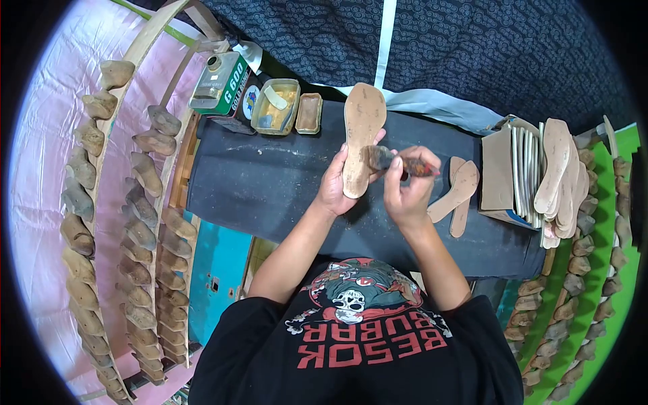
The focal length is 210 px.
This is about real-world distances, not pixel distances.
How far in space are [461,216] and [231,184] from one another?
72.0 cm

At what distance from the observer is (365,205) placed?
1.910 ft

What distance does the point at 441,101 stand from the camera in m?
0.686

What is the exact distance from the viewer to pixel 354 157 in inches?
14.25

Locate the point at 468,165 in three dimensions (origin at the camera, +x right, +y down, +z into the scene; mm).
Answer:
(433, -107, 531)

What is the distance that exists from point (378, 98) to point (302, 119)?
0.277 meters

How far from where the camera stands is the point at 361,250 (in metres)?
0.553

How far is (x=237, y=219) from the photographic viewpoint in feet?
1.969

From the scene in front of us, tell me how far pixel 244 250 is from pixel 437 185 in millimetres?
816

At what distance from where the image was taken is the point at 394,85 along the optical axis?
0.596 m

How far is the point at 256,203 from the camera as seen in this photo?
0.598 m

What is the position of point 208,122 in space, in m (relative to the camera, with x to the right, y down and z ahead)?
(-0.430, -0.276, 0.617)

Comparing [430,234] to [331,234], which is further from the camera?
[331,234]

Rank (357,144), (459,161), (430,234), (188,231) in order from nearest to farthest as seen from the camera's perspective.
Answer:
1. (430,234)
2. (357,144)
3. (459,161)
4. (188,231)

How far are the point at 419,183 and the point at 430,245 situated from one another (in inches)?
4.91

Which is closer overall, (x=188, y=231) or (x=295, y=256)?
(x=295, y=256)

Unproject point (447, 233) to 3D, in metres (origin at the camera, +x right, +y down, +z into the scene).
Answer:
(0.357, 0.101, 0.551)

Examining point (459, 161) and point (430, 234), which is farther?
point (459, 161)

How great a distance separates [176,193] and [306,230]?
1.896 feet

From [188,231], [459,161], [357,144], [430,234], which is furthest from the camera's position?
[188,231]

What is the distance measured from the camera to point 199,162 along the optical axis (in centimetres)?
62.5

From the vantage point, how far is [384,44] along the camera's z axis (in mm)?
432

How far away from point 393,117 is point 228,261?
0.912 meters
